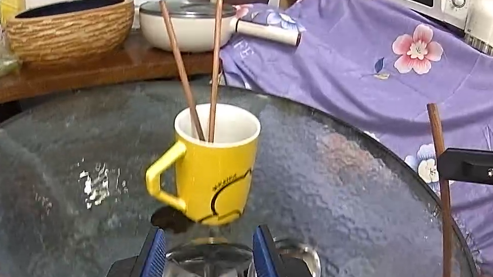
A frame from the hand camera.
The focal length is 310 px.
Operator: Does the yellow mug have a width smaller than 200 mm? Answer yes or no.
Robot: Yes
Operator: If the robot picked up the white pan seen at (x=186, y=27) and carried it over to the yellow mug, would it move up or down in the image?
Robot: down
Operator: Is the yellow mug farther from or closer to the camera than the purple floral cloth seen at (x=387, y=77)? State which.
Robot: closer
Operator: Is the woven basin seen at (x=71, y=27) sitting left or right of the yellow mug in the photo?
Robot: left
